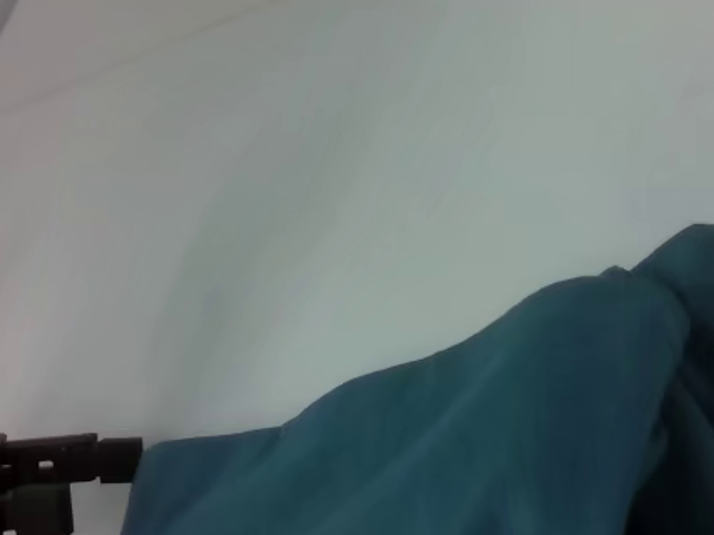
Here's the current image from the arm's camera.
<question>Distance, pixel column 338, row 397 to pixel column 688, row 333, in mm?</question>
<answer>Estimated: 141 millimeters.</answer>
<question>Which object, pixel column 427, row 370 or pixel column 360, row 81, has more distance to the camera?</question>
<answer>pixel column 360, row 81</answer>
<question>Figure out the depth difference between pixel column 219, row 71 and the closer pixel column 338, row 397
I need it in mm.</question>
<answer>Approximately 245 millimeters.</answer>
<question>Length of the straight line joining pixel column 219, row 71 and pixel column 360, row 81, in mm?</question>
<answer>I get 149 millimeters.</answer>
<question>What's the range from the camera to pixel column 442, row 239, in mm?</question>
<answer>Depth: 400 millimeters.</answer>
<question>distance from camera to pixel column 688, row 333, in mm?</question>
<answer>The depth is 292 millimeters.</answer>
